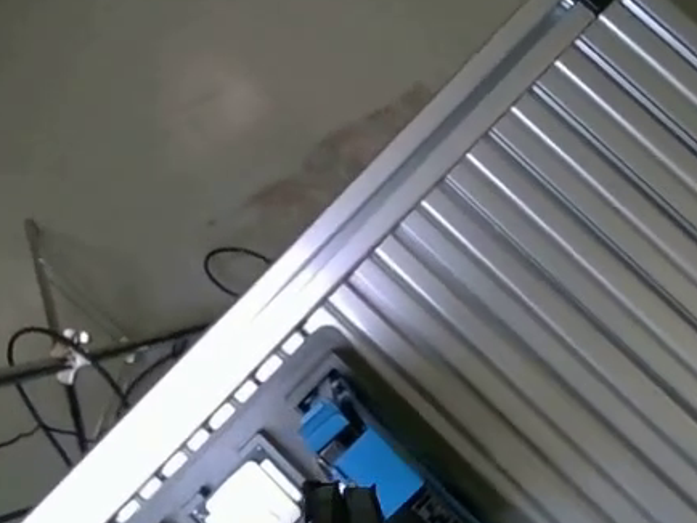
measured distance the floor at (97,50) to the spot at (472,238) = 110 cm
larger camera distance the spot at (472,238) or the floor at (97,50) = the floor at (97,50)
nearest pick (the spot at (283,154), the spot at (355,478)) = the spot at (355,478)
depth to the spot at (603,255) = 39 cm
